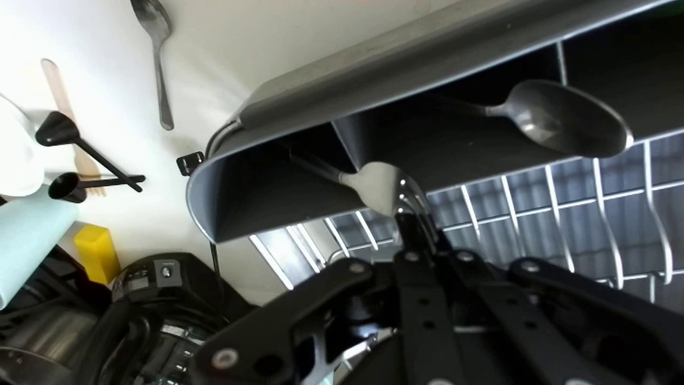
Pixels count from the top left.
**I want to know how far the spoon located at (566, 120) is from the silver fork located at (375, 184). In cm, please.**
Straight line: 8.2cm.

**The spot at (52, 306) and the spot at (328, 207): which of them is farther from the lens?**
Farther: the spot at (52, 306)

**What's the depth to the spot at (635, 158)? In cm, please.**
It's about 27.2cm away.

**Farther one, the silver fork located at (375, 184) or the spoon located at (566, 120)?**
The silver fork, I'd say.

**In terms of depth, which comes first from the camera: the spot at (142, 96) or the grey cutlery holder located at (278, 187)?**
The grey cutlery holder located at (278, 187), it seems.

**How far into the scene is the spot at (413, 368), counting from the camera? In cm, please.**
Around 7.3cm.

